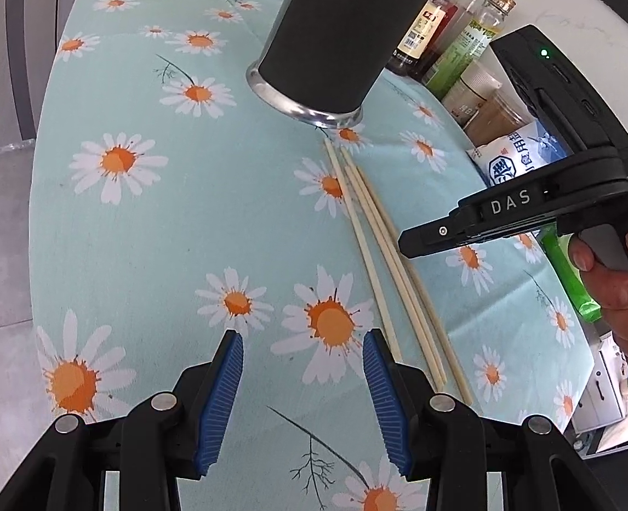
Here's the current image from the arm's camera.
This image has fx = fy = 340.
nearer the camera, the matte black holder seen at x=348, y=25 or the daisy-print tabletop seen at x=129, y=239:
The daisy-print tabletop.
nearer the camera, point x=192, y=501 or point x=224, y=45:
Point x=192, y=501.
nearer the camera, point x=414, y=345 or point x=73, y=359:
Point x=73, y=359.
